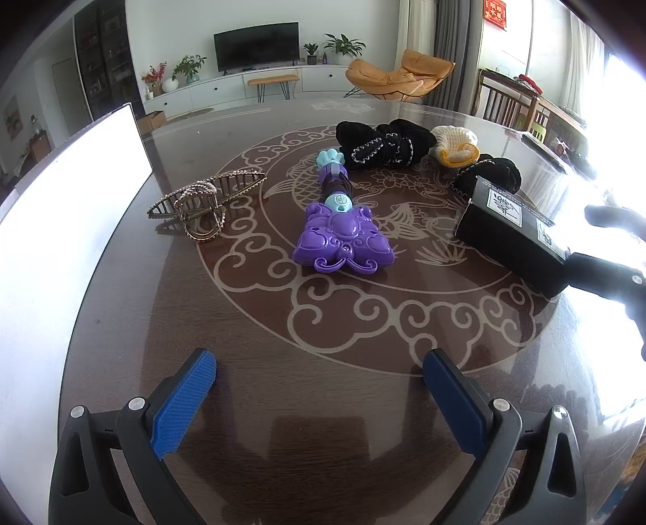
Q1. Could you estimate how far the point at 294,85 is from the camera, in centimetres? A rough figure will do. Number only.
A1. 196

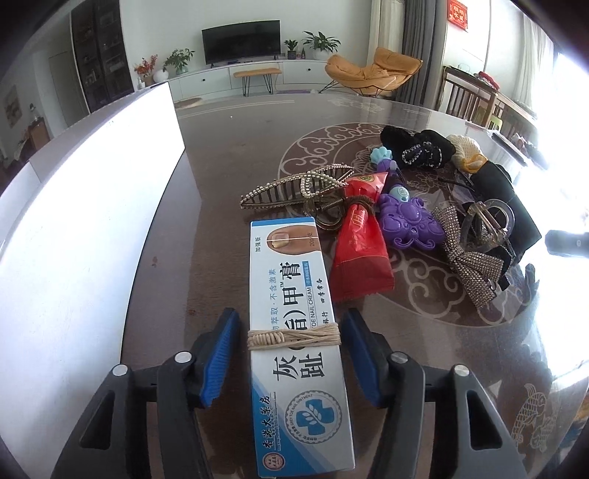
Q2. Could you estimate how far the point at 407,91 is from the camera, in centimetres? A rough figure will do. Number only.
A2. 180

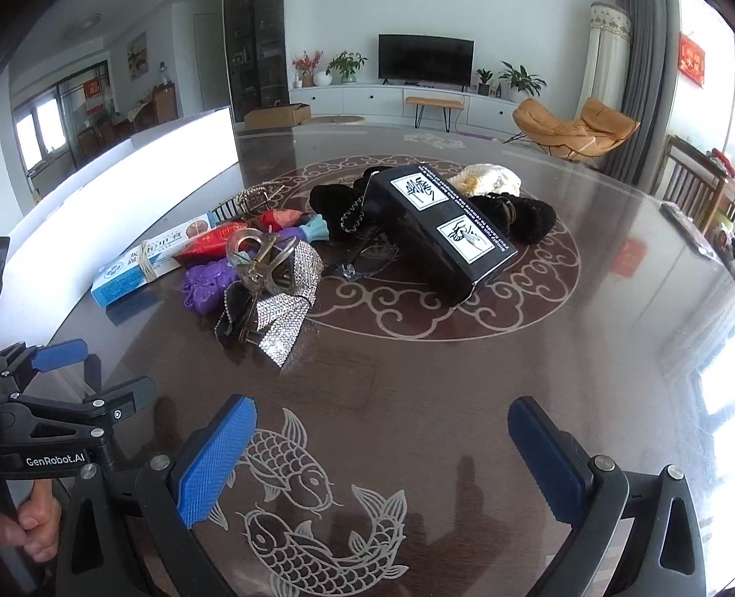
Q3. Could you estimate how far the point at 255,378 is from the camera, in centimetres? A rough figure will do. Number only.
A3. 16

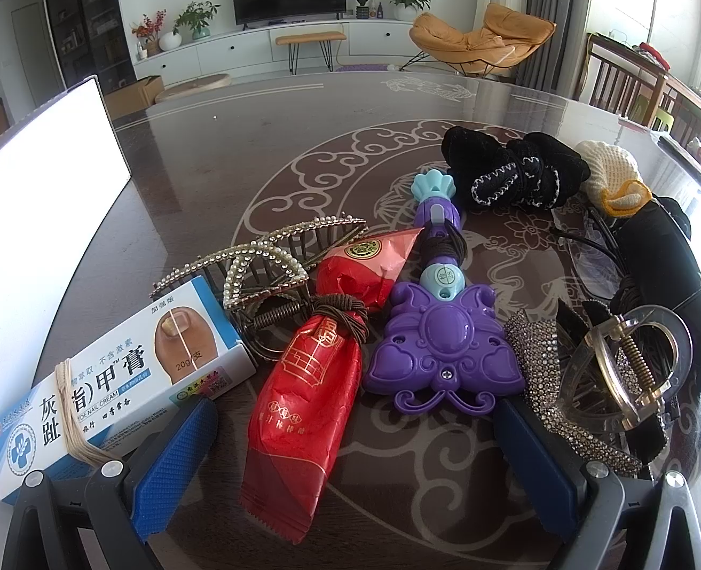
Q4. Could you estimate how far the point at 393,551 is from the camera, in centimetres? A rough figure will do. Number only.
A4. 8

